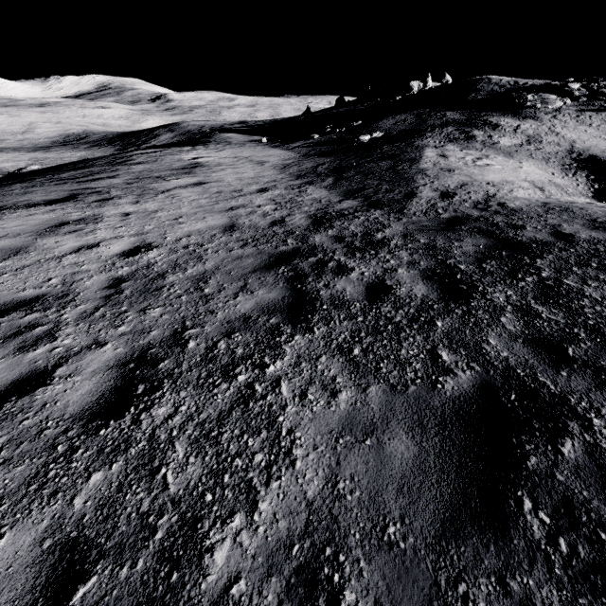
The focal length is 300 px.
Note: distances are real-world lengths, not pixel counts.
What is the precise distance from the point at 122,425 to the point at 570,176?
17.7 metres

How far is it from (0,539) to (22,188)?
12388 mm

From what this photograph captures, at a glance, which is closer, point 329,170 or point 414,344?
point 414,344

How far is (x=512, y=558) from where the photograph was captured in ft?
5.32

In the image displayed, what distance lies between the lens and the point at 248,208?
8695mm

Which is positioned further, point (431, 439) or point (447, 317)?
point (447, 317)

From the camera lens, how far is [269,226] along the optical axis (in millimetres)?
7281

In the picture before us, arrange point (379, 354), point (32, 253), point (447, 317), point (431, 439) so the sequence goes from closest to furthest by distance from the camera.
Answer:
1. point (431, 439)
2. point (379, 354)
3. point (447, 317)
4. point (32, 253)

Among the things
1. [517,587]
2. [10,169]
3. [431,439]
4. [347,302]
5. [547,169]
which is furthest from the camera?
[10,169]

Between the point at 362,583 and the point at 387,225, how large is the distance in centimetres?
644

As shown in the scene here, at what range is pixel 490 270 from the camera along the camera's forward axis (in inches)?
181

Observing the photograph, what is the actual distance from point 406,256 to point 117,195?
30.7ft

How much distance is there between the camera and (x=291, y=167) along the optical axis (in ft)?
49.5

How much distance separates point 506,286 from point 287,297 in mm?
3000

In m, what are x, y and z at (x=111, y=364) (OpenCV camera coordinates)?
(-2.02, 0.64, 3.19)

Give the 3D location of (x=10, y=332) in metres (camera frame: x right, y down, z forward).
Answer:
(-3.57, 0.36, 3.71)

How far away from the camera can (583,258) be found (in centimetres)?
474

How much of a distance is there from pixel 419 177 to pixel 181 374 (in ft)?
33.5

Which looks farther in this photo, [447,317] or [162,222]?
[162,222]

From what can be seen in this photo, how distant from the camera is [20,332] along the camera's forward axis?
3.71 m

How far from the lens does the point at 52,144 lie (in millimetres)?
74500

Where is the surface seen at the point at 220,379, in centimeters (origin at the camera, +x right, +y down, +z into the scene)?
(-80, 74, 293)

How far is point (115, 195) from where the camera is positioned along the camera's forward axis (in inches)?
385
